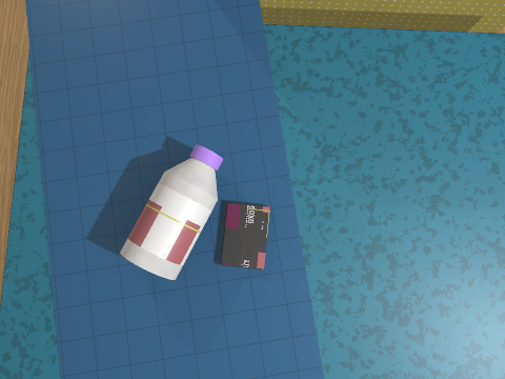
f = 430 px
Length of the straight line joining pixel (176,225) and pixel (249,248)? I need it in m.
0.082
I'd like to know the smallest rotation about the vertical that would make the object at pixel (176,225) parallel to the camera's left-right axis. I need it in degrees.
63
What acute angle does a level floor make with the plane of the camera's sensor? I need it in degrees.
8
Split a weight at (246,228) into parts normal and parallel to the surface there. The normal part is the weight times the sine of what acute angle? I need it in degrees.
90
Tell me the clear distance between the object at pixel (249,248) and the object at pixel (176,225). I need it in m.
0.013
